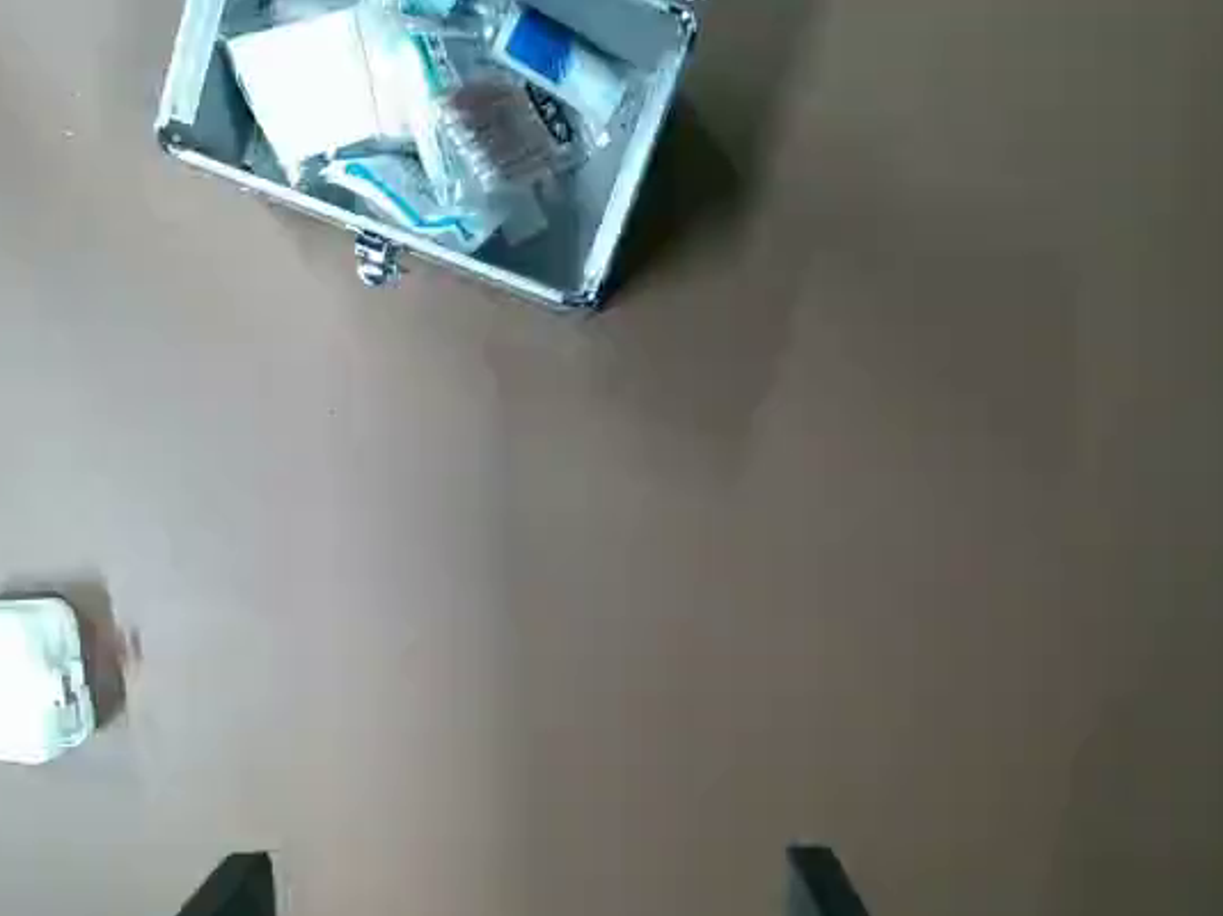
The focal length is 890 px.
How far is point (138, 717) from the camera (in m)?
0.66
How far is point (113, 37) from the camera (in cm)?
56.5
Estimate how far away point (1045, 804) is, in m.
0.67
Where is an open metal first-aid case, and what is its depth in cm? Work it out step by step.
Pixel: (422, 131)
Endpoints: (168, 152), (653, 152)
Span in pixels = 653 - 168 = 485 px
Physical span ~ 25.8 cm
Distance from the camera = focal length * physical span / span in pixels = 890 * 25.8 / 485 = 47.3 cm
